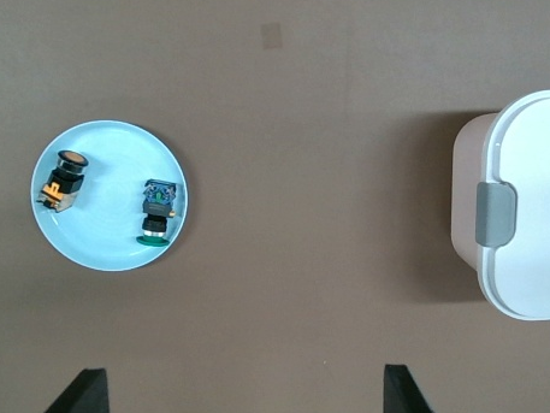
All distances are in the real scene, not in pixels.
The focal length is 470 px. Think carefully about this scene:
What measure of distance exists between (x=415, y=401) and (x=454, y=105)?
1.755ft

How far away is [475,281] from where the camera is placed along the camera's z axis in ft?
2.080

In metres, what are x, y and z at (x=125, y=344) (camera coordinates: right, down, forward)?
(-0.197, 0.183, 0.618)

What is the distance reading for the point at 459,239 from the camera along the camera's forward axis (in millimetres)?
570

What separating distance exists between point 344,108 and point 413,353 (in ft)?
1.142

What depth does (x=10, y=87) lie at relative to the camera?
552 millimetres

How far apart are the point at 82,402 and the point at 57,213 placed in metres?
0.495

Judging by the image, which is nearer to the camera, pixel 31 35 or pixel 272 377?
pixel 31 35

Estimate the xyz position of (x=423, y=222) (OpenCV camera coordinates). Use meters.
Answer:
(0.195, 0.020, 0.615)

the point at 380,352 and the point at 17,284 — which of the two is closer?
the point at 17,284

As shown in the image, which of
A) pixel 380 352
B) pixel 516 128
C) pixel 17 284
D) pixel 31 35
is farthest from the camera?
pixel 380 352

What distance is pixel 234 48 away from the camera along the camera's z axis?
56.0 centimetres

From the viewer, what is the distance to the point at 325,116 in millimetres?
582

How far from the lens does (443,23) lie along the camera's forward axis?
57.1 centimetres

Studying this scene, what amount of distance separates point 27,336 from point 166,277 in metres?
0.198

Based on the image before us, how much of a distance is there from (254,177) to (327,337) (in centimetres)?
24.0

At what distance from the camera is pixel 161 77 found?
1.841ft

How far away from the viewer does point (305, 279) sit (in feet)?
2.027

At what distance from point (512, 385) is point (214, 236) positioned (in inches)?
18.75

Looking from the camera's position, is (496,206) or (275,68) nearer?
(496,206)

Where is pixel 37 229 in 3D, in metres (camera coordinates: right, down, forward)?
(-0.297, 0.029, 0.584)

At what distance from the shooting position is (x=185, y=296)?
61.2 cm

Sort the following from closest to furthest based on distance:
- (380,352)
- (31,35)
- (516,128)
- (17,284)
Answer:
(516,128) < (31,35) < (17,284) < (380,352)
